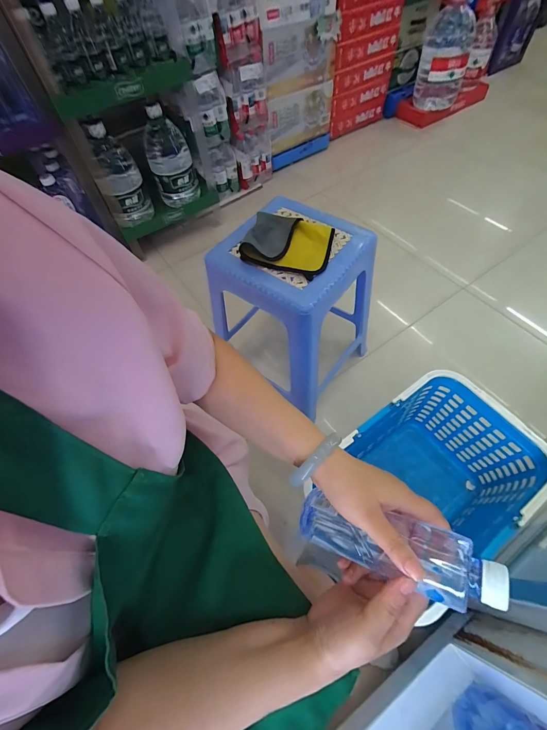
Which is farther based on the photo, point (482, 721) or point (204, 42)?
point (204, 42)

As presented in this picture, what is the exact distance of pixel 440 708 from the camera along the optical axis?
47.9cm

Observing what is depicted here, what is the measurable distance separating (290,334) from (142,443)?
1.513ft

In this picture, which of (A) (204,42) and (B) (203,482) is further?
(A) (204,42)

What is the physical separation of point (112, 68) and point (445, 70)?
1699 millimetres

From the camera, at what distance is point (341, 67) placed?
1.550 m

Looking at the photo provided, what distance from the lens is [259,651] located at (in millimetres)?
283

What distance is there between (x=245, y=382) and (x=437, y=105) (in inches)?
94.80

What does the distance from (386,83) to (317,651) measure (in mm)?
2441

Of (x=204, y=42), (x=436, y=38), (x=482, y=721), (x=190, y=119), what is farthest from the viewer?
(x=436, y=38)

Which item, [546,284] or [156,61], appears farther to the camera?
[546,284]

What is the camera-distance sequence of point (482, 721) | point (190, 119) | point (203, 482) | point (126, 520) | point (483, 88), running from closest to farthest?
point (126, 520)
point (203, 482)
point (482, 721)
point (190, 119)
point (483, 88)

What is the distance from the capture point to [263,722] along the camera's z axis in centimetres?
29.1

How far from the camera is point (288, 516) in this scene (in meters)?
0.783

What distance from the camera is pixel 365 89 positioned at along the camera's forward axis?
1.717m

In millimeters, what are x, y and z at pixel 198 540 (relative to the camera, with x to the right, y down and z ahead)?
(-88, 205, 367)

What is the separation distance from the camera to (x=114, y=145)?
1.133 m

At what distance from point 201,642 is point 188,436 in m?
0.208

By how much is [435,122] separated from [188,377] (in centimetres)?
242.6

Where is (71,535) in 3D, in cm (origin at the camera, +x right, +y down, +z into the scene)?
(-12.8, 10.8, 19.9)

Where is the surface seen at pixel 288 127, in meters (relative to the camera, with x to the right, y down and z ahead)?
(0.075, -1.165, 1.543)

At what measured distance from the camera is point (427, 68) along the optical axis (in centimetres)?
172.1

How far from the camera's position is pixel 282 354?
1095 mm
